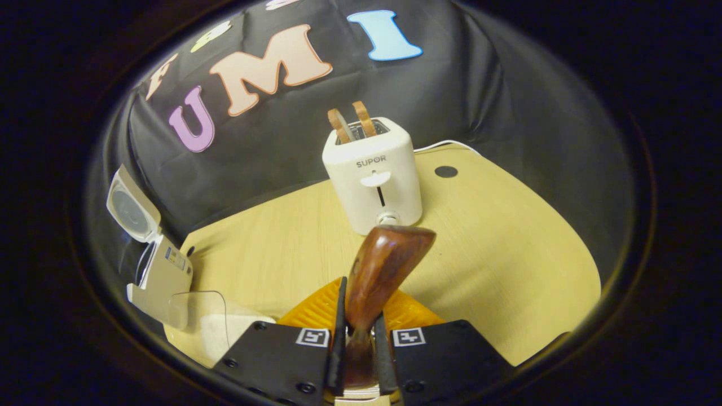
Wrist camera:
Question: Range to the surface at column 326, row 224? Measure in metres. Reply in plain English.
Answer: Looking through the camera, the surface at column 326, row 224 is about 0.389 m away.

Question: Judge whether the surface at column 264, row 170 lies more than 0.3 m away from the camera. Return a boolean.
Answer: True

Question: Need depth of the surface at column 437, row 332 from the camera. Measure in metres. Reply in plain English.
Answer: The picture puts the surface at column 437, row 332 at a depth of 0.061 m.

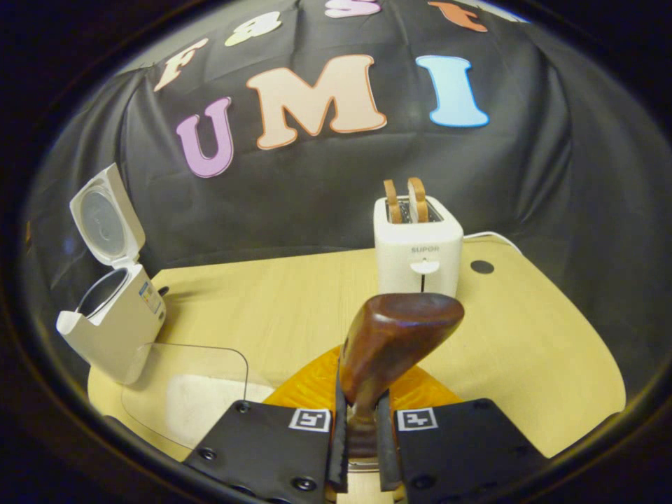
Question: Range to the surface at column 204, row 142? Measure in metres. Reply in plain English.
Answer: Looking through the camera, the surface at column 204, row 142 is about 0.621 m away.

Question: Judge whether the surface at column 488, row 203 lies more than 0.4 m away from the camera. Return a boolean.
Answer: True

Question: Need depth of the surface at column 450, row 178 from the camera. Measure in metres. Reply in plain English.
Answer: The picture puts the surface at column 450, row 178 at a depth of 0.575 m.

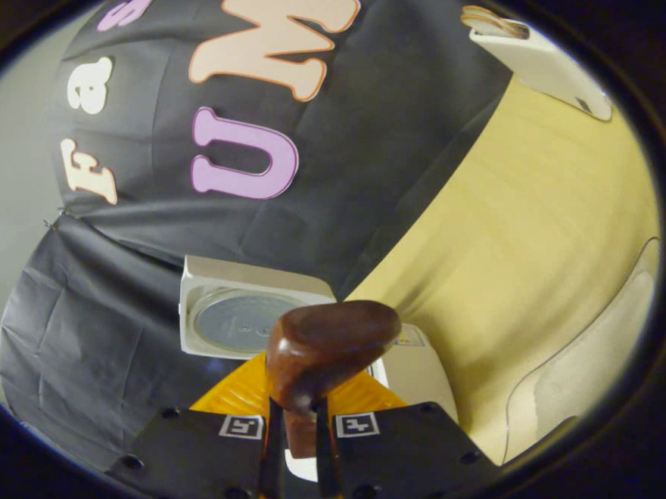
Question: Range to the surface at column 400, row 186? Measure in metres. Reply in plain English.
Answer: Looking through the camera, the surface at column 400, row 186 is about 0.642 m away.

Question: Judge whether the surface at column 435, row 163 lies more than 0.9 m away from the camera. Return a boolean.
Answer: False

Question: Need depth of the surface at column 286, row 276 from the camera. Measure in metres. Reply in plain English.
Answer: The picture puts the surface at column 286, row 276 at a depth of 0.275 m.

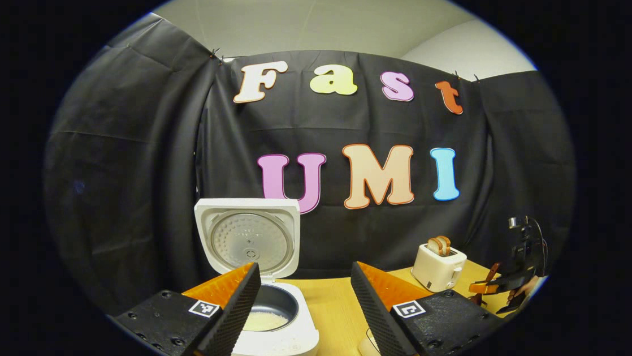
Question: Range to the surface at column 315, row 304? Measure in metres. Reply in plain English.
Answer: Looking through the camera, the surface at column 315, row 304 is about 0.486 m away.

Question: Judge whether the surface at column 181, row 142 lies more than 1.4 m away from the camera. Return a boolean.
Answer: False

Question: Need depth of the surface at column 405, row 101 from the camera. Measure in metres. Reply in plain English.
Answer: The picture puts the surface at column 405, row 101 at a depth of 0.838 m.

